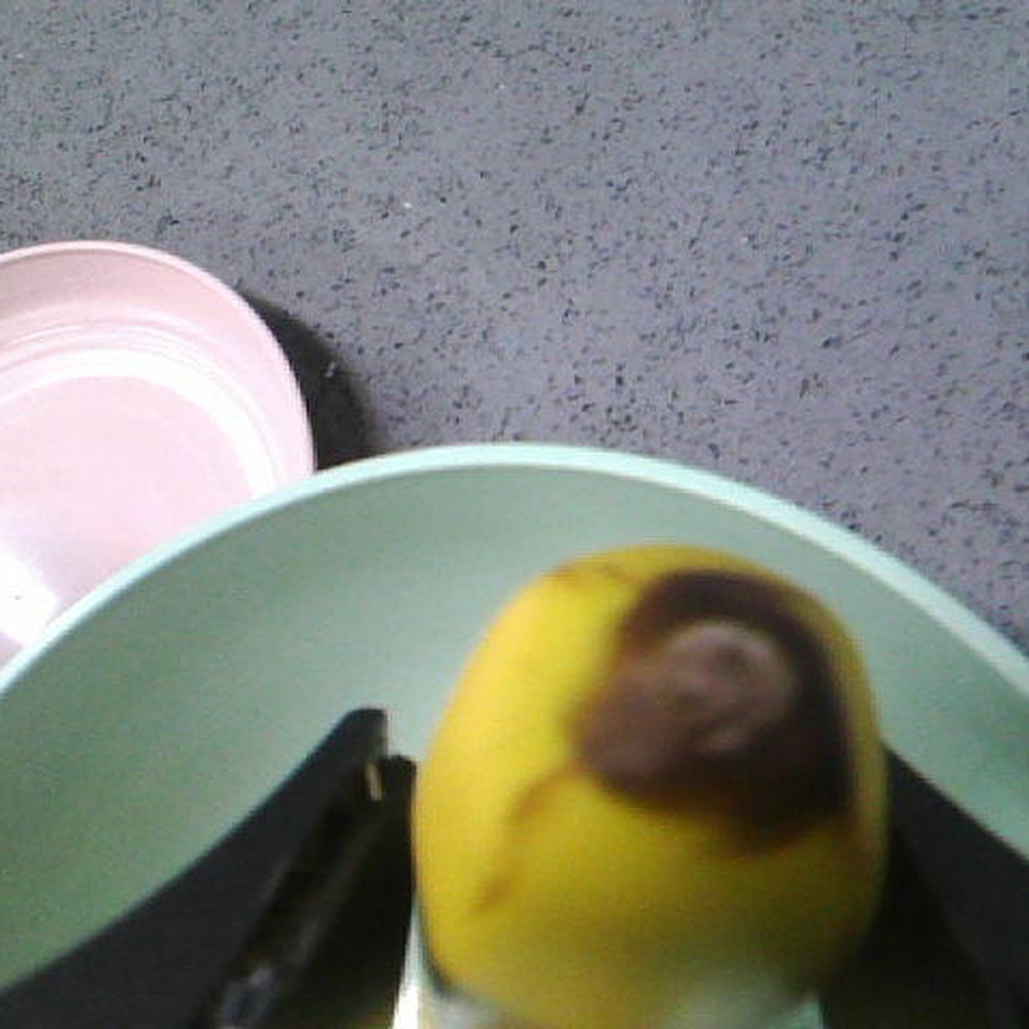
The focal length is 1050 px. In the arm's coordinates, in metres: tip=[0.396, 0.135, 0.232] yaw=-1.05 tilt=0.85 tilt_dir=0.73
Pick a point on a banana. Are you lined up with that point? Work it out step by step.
Banana: pixel (648, 804)
Spot straight below the gripper: (594, 779)
Error right in the image ~ 0.013 m
Error up in the image ~ -0.011 m
Image right, in the arm's axes = (cos(yaw), sin(yaw)) = (cos(-1.05), sin(-1.05)) = (0.498, -0.867)
Image up, in the arm's axes = (-sin(yaw), cos(yaw)) = (0.867, 0.498)
Move = error right * image right + error up * image up = 0.013 * (0.498, -0.867) + (-0.011) * (0.867, 0.498) = (-0.003, -0.017) m
Target = tip + move = (0.396, 0.135) + (-0.003, -0.017) = (0.393, 0.118) m
Length of the move = sqrt((-0.003)**2 + (-0.017)**2) = 0.017 m
Lined up (within 0.02 m)? 0.017 < 0.02, so yes
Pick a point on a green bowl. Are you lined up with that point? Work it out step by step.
Green bowl: pixel (339, 594)
Spot straight below the gripper: (594, 779)
Error right in the image ~ -0.056 m
Error up in the image ~ 0.045 m
Image right, in the arm's axes = (cos(yaw), sin(yaw)) = (cos(-1.05), sin(-1.05)) = (0.498, -0.867)
Image up, in the arm's axes = (-sin(yaw), cos(yaw)) = (0.867, 0.498)
Move = error right * image right + error up * image up = -0.056 * (0.498, -0.867) + 0.045 * (0.867, 0.498) = (0.011, 0.071) m
Target = tip + move = (0.396, 0.135) + (0.011, 0.071) = (0.407, 0.206) m
Length of the move = sqrt(0.011**2 + 0.071**2) = 0.072 m
Lined up (within 0.02 m)? 0.072 >= 0.02, so no
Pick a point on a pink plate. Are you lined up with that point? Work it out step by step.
Pink plate: pixel (91, 397)
Spot straight below the gripper: (594, 779)
Error right in the image ~ -0.174 m
Error up in the image ~ 0.143 m
Image right, in the arm's axes = (cos(yaw), sin(yaw)) = (cos(-1.05), sin(-1.05)) = (0.498, -0.867)
Image up, in the arm's axes = (-sin(yaw), cos(yaw)) = (0.867, 0.498)
Move = error right * image right + error up * image up = -0.174 * (0.498, -0.867) + 0.143 * (0.867, 0.498) = (0.037, 0.222) m
Target = tip + move = (0.396, 0.135) + (0.037, 0.222) = (0.433, 0.357) m
Length of the move = sqrt(0.037**2 + 0.222**2) = 0.225 m
Lined up (within 0.02 m)? 0.225 >= 0.02, so no
